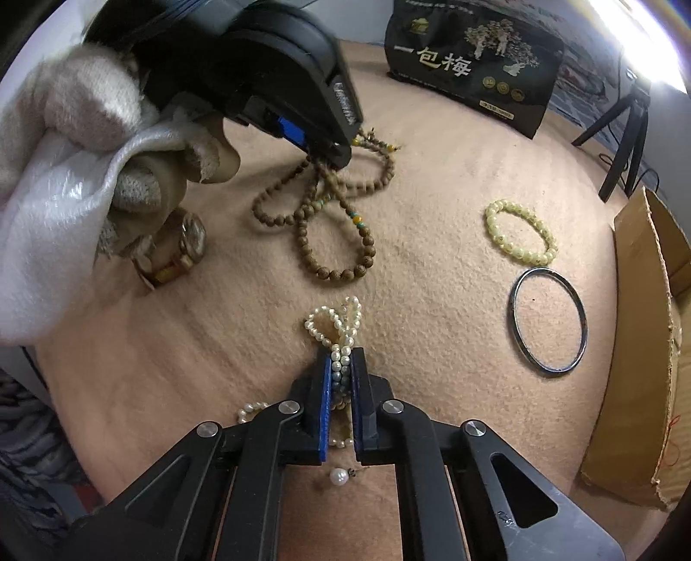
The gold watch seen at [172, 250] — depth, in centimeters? approximately 14.0 cm
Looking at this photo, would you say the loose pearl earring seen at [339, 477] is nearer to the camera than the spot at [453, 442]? no
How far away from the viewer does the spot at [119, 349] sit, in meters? approximately 0.128 m
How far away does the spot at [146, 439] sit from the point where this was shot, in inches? approximately 4.1 in
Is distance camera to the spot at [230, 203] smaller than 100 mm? no
